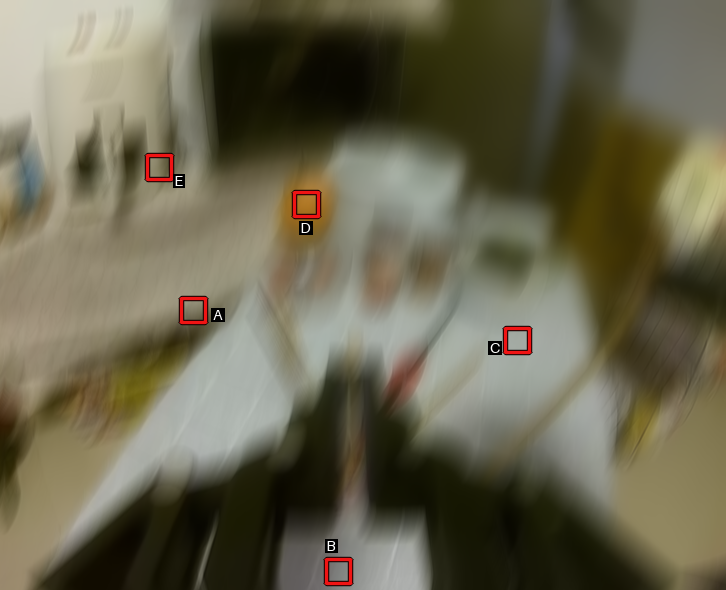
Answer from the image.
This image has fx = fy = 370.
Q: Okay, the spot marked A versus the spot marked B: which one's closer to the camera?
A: the spot marked B
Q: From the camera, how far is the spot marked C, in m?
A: 0.555 meters
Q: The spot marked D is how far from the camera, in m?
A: 0.480 meters
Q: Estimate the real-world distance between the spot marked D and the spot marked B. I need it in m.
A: 0.443 meters
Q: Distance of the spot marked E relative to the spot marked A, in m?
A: 0.280 meters
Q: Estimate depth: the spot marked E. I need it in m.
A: 0.559 meters
